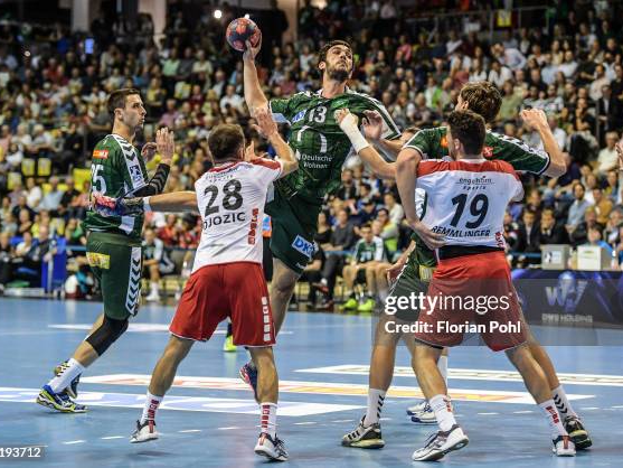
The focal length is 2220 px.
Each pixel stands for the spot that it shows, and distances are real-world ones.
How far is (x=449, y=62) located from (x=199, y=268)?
1395 inches

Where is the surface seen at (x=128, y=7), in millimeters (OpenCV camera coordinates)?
(-5618, -6937, 67890)

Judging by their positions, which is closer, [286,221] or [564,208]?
[286,221]

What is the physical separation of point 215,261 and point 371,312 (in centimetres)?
2527

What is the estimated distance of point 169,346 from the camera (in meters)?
13.8

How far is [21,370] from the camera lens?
22021 mm

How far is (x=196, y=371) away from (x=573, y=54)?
25.6 metres

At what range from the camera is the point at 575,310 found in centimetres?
3366

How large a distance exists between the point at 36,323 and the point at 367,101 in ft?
55.9

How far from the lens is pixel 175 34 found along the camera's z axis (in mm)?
63270

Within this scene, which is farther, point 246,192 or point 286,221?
point 286,221

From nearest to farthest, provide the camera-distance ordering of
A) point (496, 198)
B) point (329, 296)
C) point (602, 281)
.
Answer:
point (496, 198) < point (602, 281) < point (329, 296)

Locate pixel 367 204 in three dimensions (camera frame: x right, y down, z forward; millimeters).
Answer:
(1081, -573, 42848)

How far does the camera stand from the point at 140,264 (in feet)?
57.6

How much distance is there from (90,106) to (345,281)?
797 inches

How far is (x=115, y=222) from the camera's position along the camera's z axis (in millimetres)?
17514

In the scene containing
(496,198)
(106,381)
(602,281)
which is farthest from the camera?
(602,281)

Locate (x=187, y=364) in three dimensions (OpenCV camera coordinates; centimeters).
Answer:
(-130, 137, 2325)

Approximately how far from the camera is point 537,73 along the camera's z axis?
44477mm

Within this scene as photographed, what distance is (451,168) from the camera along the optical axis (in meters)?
13.3

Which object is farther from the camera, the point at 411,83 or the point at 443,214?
the point at 411,83

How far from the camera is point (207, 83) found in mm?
58278

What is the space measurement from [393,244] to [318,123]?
2237cm
